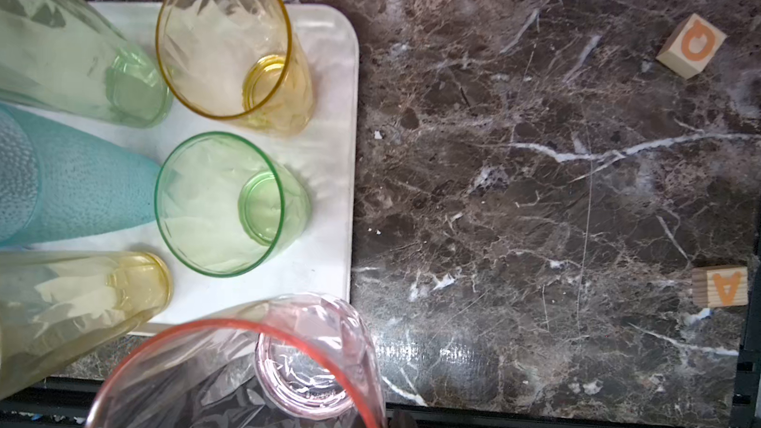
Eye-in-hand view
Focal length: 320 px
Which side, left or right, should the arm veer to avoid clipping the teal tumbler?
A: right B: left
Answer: A
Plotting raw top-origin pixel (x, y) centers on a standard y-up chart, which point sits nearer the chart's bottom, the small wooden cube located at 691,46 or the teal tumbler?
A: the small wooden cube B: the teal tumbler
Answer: A
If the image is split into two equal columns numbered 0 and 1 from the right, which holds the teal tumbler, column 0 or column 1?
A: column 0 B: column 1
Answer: B
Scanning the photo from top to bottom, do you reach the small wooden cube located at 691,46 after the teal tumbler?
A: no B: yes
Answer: A
